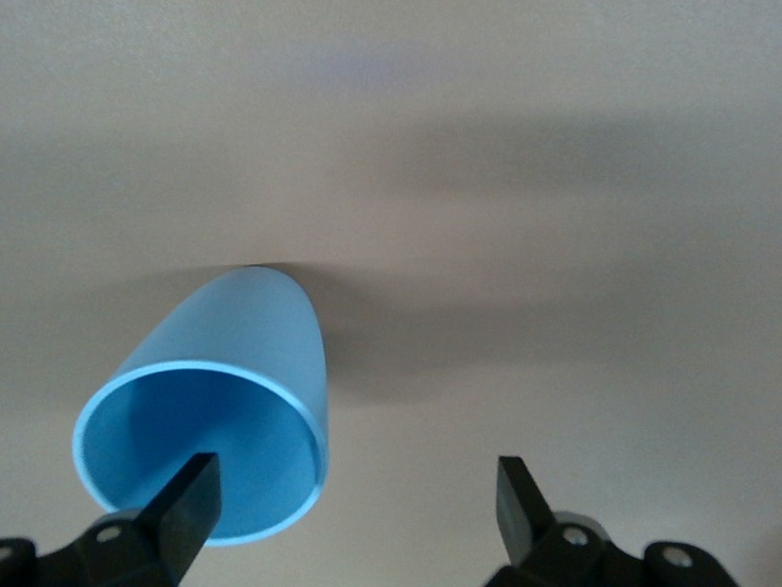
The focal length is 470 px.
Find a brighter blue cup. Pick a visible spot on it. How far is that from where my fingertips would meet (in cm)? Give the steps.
Where the fingertips would meet: at (362, 467), depth ≈ 16.4 cm
Brighter blue cup: at (161, 400), depth ≈ 19.7 cm
Ahead = object depth - fingertip depth = 19.7 - 16.4 = 3.3 cm
Right of the fingertips ≈ -8.7 cm
Down from the fingertips ≈ -1.6 cm
Total distance = sqrt(ahead^2 + right^2 + down^2) = sqrt(3.3^2 + (-8.7)^2 + (-1.6)^2) = 9.4 cm
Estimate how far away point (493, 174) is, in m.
0.22
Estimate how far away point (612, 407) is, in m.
0.28
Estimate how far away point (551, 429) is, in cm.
28.8
